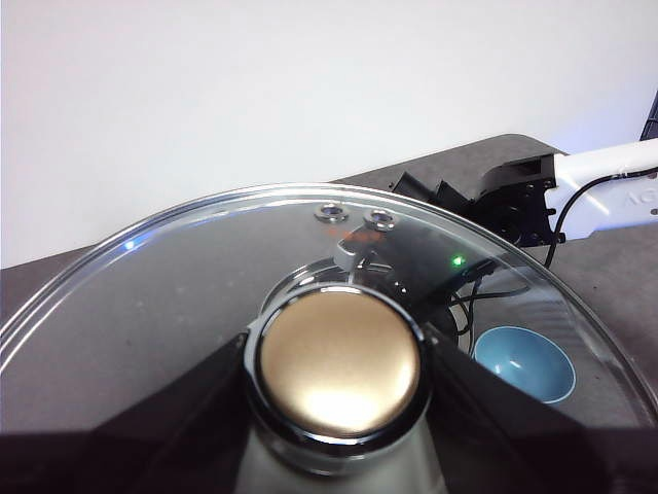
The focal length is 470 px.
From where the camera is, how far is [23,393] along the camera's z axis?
0.511 ft

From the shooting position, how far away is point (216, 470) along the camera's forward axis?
0.315 ft

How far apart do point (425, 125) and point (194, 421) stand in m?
1.078

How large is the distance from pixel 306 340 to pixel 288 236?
4.20 inches

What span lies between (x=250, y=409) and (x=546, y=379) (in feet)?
1.786

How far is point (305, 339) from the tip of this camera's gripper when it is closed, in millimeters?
29

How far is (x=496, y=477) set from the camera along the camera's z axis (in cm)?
8.0

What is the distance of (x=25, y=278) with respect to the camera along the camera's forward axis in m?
0.787

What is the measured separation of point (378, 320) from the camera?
110 mm

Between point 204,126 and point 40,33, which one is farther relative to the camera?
point 204,126

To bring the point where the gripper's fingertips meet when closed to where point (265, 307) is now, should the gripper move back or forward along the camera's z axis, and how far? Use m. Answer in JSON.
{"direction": "forward", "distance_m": 0.062}

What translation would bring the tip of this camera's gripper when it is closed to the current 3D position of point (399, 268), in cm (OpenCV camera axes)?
(2.9, -1.8, 8.0)

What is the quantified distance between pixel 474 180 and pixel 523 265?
2.825 feet

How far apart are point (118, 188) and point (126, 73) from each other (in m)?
0.201

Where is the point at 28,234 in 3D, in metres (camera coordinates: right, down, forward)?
(-0.515, -0.022, 0.783)

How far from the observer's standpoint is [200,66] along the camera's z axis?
775 millimetres

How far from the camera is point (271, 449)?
0.104 metres

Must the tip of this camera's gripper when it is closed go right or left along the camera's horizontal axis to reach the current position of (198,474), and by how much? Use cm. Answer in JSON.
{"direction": "left", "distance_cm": 2.5}

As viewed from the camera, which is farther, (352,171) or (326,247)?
(352,171)

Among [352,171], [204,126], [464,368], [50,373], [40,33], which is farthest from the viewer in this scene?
[352,171]

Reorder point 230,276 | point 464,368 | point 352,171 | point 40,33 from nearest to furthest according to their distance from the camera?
point 464,368 → point 230,276 → point 40,33 → point 352,171

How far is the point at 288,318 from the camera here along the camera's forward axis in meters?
0.108

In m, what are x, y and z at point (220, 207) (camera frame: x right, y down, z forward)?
(-0.052, -0.018, 0.209)

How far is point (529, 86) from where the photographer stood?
1.186 meters

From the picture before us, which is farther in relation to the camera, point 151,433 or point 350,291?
point 350,291

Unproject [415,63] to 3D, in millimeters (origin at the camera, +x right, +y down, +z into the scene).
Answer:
(165, -384, 977)

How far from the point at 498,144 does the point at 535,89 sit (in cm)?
18.3
